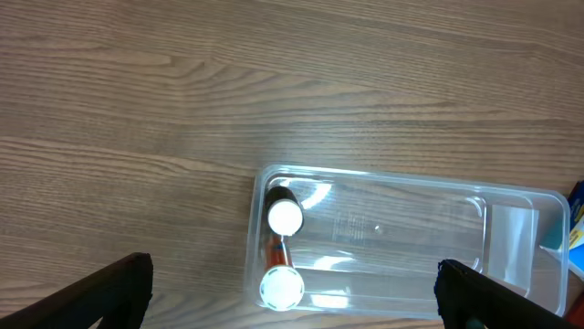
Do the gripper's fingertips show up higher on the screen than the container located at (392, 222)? No
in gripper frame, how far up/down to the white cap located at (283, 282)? Down 7.1 cm
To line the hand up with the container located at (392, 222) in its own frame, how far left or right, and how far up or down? Right 12.7 cm, down 16.1 cm
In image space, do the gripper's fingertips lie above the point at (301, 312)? Yes
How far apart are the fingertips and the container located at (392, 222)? About 31.5 cm
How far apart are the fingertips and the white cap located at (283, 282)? About 9.3 cm
